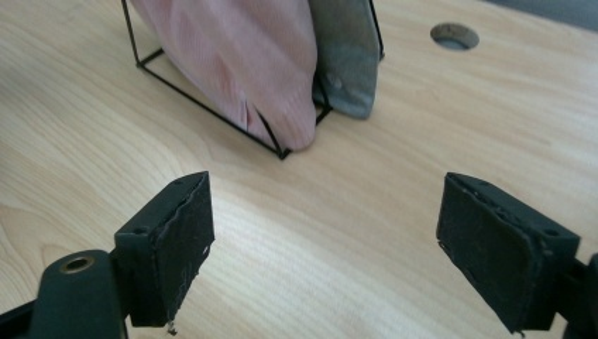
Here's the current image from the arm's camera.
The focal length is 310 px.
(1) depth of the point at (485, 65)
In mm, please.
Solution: 296mm.
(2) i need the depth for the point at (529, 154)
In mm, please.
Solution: 238mm.
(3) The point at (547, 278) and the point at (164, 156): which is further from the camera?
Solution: The point at (164, 156).
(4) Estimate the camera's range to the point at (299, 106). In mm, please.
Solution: 218mm.
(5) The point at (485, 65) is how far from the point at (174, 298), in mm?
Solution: 335mm.
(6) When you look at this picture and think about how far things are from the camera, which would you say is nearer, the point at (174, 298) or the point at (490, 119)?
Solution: The point at (174, 298).
